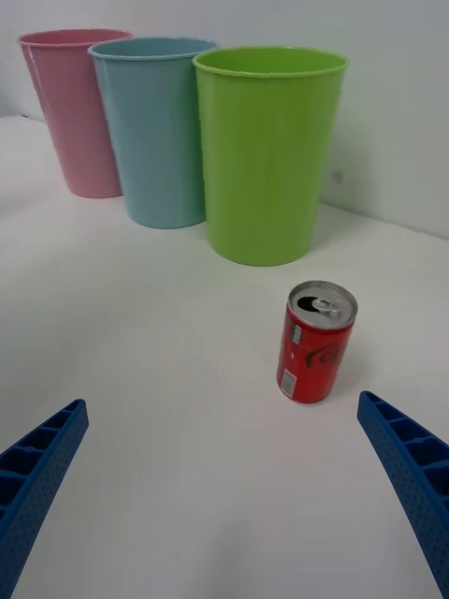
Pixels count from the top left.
1. need width of the can
1: 3 cm 2: 5 cm
2
